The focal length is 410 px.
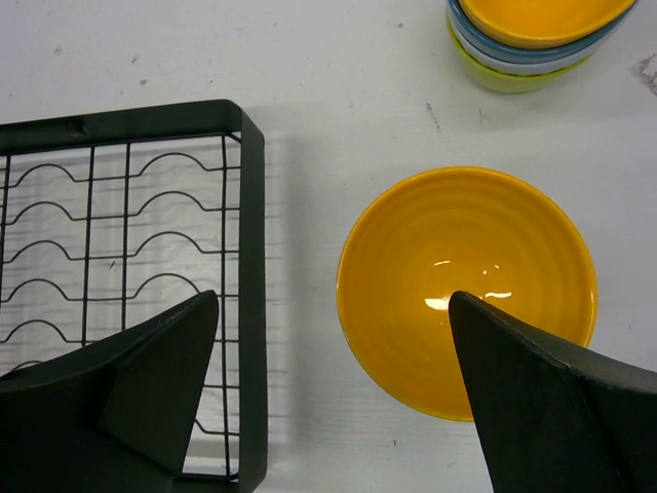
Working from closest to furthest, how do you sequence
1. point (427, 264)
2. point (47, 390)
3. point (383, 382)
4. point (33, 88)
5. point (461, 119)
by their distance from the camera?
point (47, 390)
point (383, 382)
point (427, 264)
point (461, 119)
point (33, 88)

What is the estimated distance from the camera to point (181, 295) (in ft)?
1.138

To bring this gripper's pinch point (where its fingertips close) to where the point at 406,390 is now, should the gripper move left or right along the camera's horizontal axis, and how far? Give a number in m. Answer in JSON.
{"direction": "right", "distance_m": 0.037}

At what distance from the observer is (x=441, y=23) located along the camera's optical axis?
0.343 metres

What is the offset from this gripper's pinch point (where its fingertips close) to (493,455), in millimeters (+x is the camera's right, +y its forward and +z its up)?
(45, -39, -38)

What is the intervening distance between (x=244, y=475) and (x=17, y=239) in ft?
1.036

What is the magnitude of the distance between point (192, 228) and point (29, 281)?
17.2cm

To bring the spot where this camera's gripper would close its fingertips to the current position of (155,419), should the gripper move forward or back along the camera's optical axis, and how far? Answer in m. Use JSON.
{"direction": "back", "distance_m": 0.050}

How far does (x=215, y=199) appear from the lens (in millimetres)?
351

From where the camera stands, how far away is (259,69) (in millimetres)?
366

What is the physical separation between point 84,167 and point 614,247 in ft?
1.481

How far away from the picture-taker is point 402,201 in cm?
22.0

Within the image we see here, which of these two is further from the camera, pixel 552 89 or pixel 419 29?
pixel 419 29

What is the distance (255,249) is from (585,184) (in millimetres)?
257

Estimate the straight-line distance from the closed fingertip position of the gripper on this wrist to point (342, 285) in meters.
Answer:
0.060

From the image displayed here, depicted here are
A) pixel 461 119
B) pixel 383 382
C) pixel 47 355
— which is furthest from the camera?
pixel 47 355

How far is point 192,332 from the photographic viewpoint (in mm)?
124

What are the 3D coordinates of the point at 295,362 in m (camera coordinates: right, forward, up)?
(-0.034, 0.328, -0.089)

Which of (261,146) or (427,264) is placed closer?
(427,264)

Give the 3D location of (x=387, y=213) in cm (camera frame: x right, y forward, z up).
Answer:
(2.8, 22.0, 2.2)

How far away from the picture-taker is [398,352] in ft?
0.741

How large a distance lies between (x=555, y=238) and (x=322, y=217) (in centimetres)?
18.4

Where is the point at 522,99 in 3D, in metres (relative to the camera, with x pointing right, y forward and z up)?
(0.150, 0.323, 0.124)

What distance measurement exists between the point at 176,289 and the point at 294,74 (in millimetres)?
216

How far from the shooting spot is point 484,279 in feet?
0.804

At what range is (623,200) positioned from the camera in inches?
11.90

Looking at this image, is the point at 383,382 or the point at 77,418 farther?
the point at 383,382
